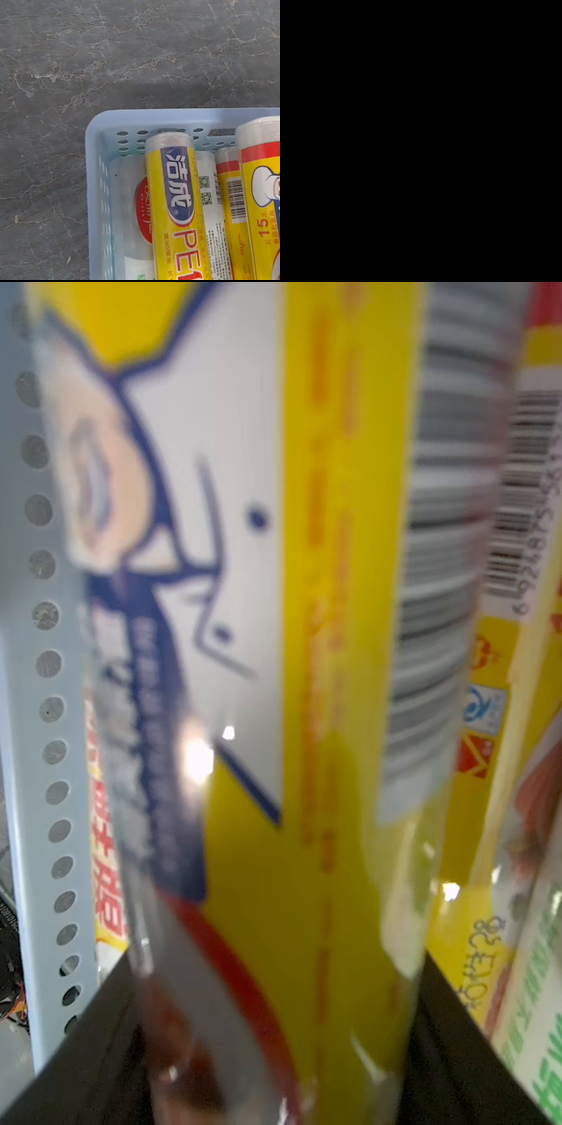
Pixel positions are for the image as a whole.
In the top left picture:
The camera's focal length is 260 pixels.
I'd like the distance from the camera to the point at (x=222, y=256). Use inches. 7.7 in
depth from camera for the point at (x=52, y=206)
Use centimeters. 25.4 cm
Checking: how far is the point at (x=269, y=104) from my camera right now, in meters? 0.299 m
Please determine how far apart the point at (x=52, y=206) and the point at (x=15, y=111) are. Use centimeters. 9.1 cm
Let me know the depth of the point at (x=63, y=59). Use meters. 0.302 m
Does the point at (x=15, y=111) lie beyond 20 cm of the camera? Yes
